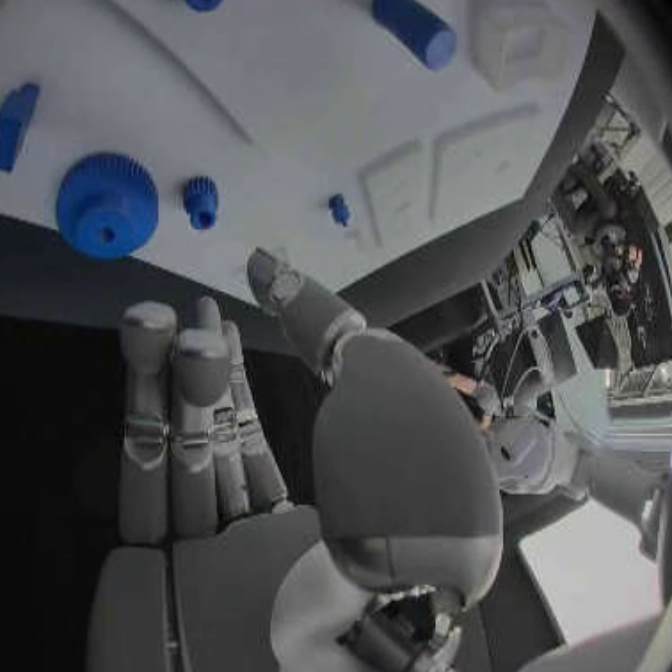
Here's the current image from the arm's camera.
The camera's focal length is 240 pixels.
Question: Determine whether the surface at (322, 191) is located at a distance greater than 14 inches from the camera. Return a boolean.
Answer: false

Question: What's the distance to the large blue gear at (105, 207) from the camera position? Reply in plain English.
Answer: 3.0 inches, roughly.

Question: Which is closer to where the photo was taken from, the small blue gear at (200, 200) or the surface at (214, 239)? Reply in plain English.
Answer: The small blue gear at (200, 200) is closest.

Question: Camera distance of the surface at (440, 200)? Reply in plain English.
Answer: Close to 9.0 inches.

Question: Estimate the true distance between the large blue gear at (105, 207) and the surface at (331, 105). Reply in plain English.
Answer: I get 5.0 inches.

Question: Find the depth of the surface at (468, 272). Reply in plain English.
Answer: Depth: 20.9 inches.

